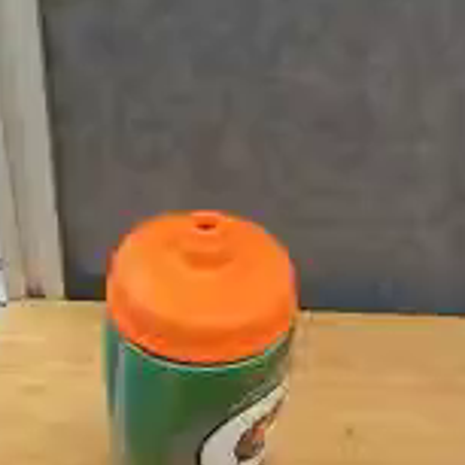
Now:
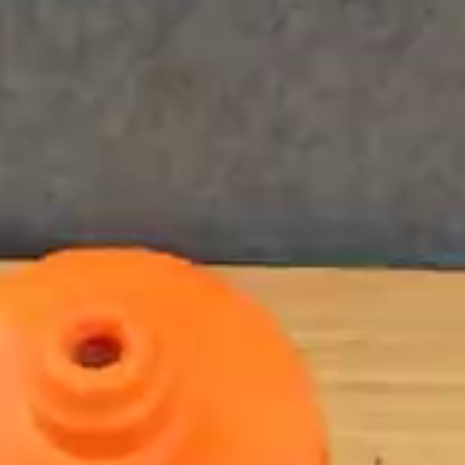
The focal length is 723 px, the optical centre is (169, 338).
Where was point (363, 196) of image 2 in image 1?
[340, 263]
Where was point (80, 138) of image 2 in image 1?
[149, 219]
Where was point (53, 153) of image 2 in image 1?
[130, 229]
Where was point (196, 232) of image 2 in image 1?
hidden
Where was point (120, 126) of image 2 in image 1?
[176, 211]
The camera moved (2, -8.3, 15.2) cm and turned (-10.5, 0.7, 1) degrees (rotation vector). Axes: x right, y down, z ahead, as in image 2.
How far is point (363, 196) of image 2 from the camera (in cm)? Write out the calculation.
In image 1: (340, 263)
Lens distortion: small
Without the rotation = (340, 263) rotated by (10.5, -0.7, -1) degrees = (334, 122)
Disparity in y = 122 - 196 = -74 px
Pixels from centre = 122 - 338 = -216 px
Depth = (focal length * move down - pixels from centre * move ahead) / disparity = (723 * (-8.3) - (-216) * 15.2) / (-74) = (-6000.9 - (-3283.2)) / (-74) = -2717.7 / (-74) = 36.7 cm
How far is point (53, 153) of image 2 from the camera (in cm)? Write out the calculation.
In image 1: (130, 229)
Lens distortion: small
Without the rotation = (130, 229) rotated by (10.5, -0.7, -1) degrees = (116, 89)
Disparity in y = 89 - 153 = -64 px
Pixels from centre = 89 - 338 = -249 px
Depth = (focal length * move down - pixels from centre * move ahead) / disparity = (723 * (-8.3) - (-249) * 15.2) / (-64) = (-6000.9 - (-3784.8)) / (-64) = -2216.1 / (-64) = 34.6 cm
